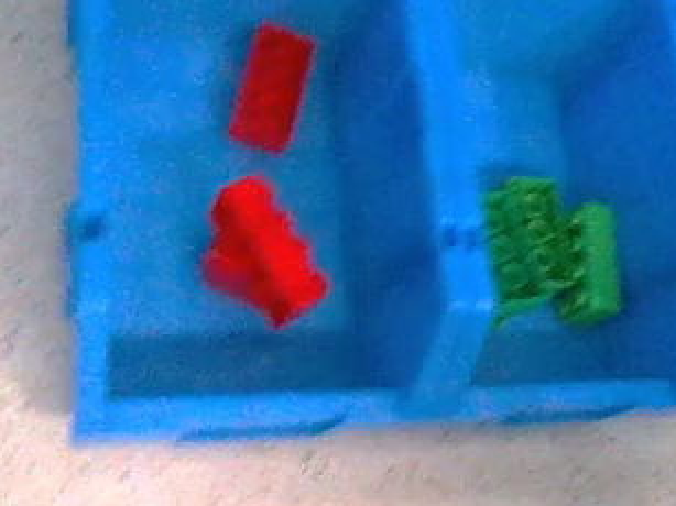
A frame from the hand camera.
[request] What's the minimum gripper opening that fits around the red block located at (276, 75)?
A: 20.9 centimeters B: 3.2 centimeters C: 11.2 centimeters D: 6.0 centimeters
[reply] B: 3.2 centimeters
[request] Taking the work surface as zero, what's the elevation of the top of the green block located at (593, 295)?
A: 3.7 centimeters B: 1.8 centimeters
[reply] A: 3.7 centimeters
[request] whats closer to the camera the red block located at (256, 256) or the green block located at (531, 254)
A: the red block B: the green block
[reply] A: the red block
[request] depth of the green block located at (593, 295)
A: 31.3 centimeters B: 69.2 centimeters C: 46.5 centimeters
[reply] C: 46.5 centimeters
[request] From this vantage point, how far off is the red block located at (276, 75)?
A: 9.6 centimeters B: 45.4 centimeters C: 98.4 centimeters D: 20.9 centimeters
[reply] B: 45.4 centimeters
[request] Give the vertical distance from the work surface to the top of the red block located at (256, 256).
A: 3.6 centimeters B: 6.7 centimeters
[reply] B: 6.7 centimeters
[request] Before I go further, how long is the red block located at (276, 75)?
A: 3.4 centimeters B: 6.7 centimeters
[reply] B: 6.7 centimeters
